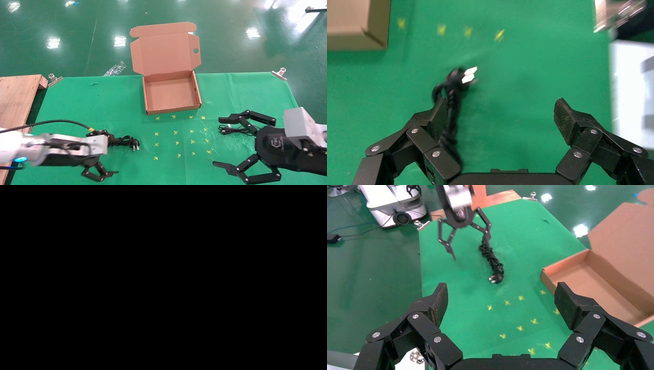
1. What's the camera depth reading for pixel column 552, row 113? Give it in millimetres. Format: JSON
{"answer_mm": 226}
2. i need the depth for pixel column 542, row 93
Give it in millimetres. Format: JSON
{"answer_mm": 231}
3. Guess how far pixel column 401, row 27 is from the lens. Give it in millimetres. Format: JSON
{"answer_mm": 256}
